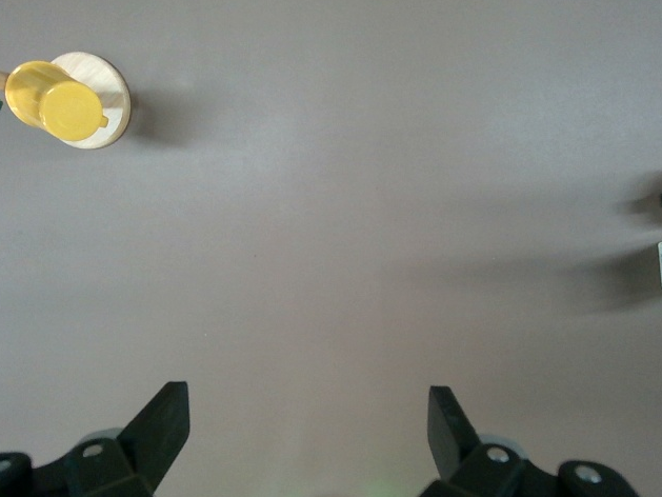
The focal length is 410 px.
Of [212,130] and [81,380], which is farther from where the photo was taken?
[81,380]

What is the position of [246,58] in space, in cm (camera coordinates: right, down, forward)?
(-11.7, -26.3, 56.7)

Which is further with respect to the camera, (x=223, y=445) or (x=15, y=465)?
(x=223, y=445)

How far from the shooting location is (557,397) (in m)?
0.630

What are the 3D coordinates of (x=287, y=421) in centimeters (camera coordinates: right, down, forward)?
(-7.1, 28.6, 66.9)

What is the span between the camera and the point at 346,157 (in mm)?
583

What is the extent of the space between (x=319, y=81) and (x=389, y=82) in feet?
0.318

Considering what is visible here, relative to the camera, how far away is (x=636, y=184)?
56.2cm

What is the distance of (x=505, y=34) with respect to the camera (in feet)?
1.766

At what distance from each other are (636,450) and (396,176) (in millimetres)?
582

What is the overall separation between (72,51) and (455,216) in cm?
59.4

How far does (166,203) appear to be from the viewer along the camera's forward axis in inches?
24.16

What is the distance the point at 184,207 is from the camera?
613 mm

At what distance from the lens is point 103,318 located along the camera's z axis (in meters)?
0.656

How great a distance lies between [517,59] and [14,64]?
0.706 m

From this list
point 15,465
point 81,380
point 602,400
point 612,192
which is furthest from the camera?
point 81,380

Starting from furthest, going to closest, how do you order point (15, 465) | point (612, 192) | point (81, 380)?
point (81, 380) > point (612, 192) > point (15, 465)

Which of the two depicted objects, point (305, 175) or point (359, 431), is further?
point (359, 431)

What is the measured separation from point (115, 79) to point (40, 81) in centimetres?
14.2

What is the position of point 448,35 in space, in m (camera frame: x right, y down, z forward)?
(0.157, -0.284, 0.543)

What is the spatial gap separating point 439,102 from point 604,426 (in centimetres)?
56.6

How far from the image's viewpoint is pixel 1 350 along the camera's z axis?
67.9 cm

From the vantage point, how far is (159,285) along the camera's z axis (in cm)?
63.9
